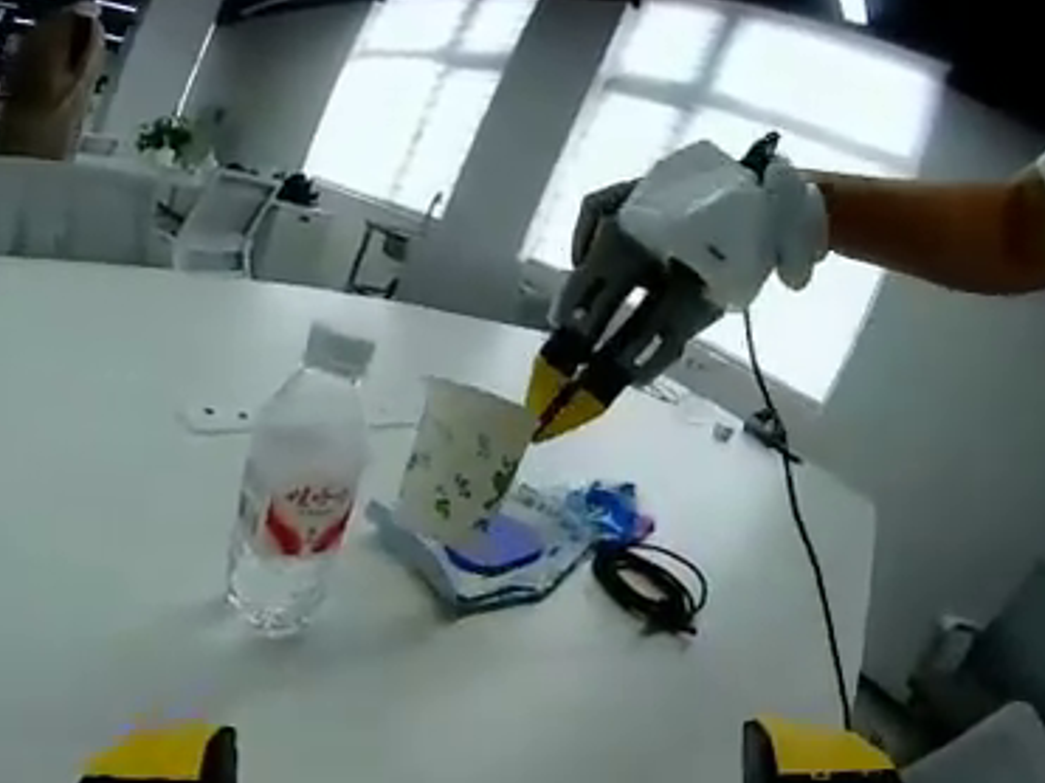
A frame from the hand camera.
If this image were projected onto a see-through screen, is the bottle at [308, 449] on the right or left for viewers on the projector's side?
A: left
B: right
A
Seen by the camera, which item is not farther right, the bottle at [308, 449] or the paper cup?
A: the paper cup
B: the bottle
B
